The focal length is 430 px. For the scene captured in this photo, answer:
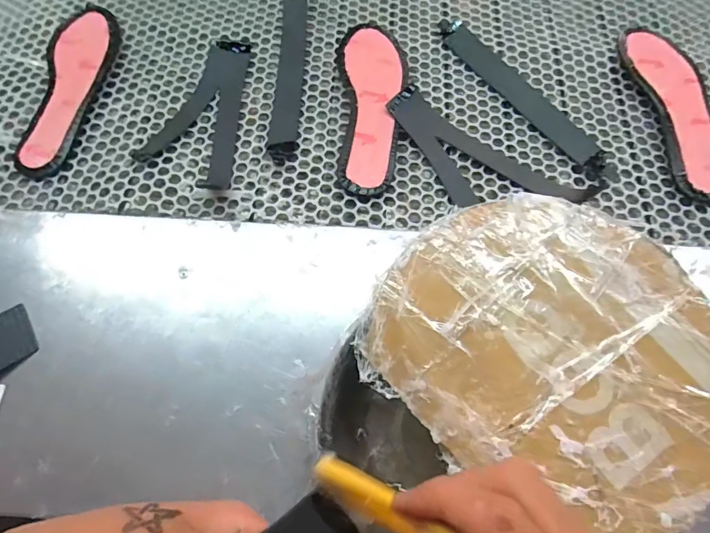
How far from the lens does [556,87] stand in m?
0.489

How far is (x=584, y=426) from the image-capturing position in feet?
0.857

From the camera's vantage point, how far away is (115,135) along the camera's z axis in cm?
46.3

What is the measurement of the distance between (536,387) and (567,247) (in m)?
0.101

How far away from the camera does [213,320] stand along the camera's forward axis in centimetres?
35.9

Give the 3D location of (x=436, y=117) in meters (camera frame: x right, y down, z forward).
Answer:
(0.090, -0.163, 0.470)

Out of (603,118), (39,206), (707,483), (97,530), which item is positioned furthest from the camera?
(603,118)

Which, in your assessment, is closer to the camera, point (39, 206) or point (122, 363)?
point (122, 363)

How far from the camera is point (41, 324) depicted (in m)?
0.354

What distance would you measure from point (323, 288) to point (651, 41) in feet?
1.602

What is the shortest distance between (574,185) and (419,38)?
25.6 centimetres

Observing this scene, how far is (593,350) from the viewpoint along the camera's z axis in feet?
0.900

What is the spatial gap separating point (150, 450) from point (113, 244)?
18.0 centimetres

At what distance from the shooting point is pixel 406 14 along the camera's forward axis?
54.0cm

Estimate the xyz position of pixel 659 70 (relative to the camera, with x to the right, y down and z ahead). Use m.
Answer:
(0.338, -0.218, 0.476)

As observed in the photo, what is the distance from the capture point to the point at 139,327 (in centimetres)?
35.9

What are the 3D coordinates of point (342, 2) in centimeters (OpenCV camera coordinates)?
(-1.5, -33.7, 54.6)

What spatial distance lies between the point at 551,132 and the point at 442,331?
301mm

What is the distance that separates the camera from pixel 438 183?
0.440 m

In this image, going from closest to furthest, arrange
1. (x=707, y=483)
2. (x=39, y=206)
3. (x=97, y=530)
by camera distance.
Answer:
1. (x=97, y=530)
2. (x=707, y=483)
3. (x=39, y=206)

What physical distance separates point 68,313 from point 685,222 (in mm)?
570

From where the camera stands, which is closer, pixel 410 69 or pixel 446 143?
pixel 446 143
